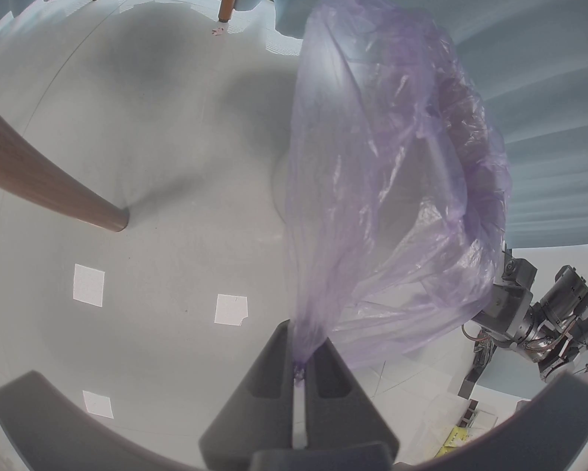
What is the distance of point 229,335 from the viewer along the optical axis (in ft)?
0.841

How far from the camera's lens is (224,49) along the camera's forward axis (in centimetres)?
24.8

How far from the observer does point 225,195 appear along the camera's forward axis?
10.32 inches

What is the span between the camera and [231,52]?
25.4 centimetres

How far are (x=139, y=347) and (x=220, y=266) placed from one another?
6.43 inches

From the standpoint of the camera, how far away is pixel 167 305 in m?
0.220

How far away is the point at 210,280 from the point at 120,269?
122 mm

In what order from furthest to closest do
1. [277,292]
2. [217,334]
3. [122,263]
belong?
[277,292] > [217,334] > [122,263]

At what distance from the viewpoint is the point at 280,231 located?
300 mm

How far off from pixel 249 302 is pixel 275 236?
0.345 feet

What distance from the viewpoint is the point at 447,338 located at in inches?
23.80

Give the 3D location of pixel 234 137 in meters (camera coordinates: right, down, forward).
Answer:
(-0.091, -0.148, 0.266)

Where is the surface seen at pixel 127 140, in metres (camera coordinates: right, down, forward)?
(-0.233, -0.127, 0.197)

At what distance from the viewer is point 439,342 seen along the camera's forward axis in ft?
1.870

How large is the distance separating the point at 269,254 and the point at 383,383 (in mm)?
477

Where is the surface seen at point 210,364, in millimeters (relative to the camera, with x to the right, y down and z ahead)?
(-120, 187, 239)

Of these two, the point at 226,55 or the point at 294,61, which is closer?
the point at 226,55

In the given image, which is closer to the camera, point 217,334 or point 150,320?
point 150,320

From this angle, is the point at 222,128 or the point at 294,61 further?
the point at 294,61

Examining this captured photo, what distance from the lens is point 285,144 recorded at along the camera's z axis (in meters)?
0.305

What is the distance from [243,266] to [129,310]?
16.9 cm

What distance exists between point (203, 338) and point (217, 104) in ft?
1.141

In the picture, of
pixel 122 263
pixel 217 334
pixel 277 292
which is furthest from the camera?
pixel 277 292
